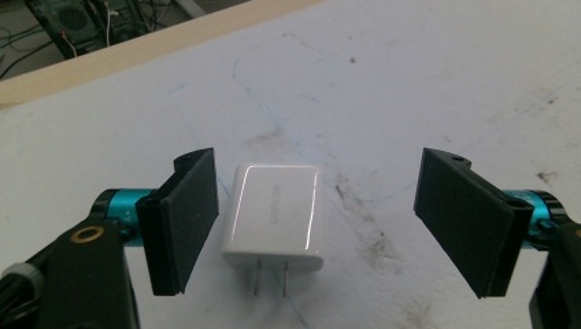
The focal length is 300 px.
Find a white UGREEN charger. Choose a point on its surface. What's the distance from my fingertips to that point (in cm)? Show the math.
Where the fingertips would meet: pixel (316, 184), depth ≈ 11.4 cm
White UGREEN charger: pixel (273, 230), depth ≈ 13.5 cm
Ahead = object depth - fingertip depth = 13.5 - 11.4 = 2.1 cm
Right of the fingertips ≈ -1.8 cm
Down from the fingertips ≈ 2.3 cm
Distance = sqrt(ahead^2 + right^2 + down^2) = sqrt(2.1^2 + (-1.8)^2 + 2.3^2) = 3.6 cm
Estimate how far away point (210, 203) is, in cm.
10.1
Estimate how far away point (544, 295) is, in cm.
6.6
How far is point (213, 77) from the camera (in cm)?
23.9
